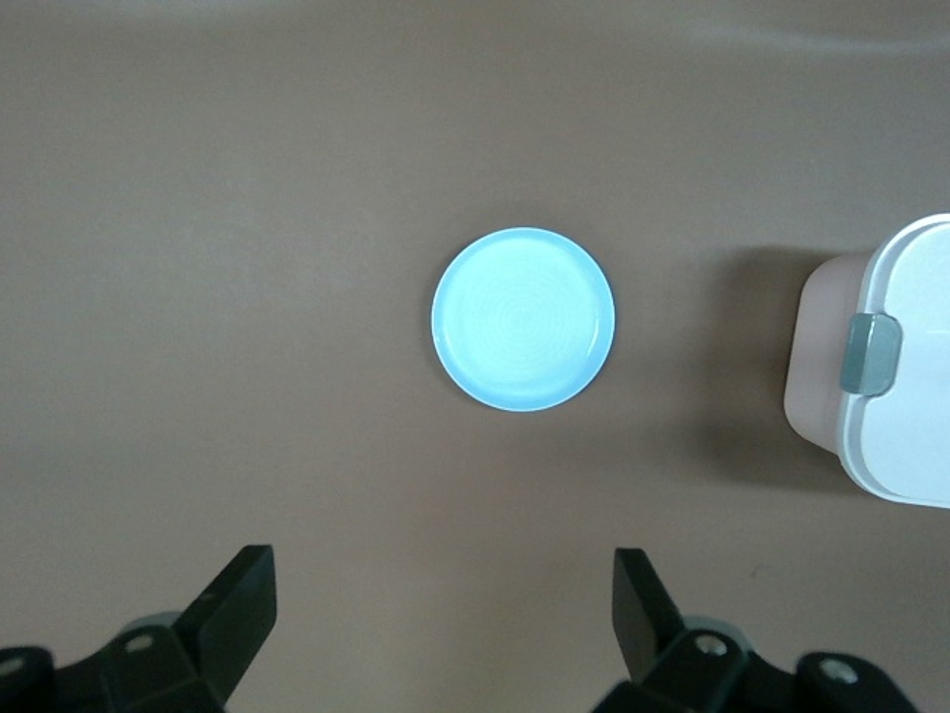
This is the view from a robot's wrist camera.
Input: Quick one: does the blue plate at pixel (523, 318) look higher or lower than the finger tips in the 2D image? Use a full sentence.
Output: The blue plate at pixel (523, 318) is higher in the 2D image.
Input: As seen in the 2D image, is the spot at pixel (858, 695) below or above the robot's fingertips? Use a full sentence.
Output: The spot at pixel (858, 695) appears below the robot's fingertips in the 2D image.
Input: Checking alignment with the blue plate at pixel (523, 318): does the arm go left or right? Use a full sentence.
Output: With respect to the fingers, the blue plate is located on the right.
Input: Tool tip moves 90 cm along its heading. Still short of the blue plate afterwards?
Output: no
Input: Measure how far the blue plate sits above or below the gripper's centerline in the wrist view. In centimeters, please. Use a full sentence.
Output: The vertical component of the blue plate's offset from the gripper axis, in the wrist image, is 6.9 cm up.
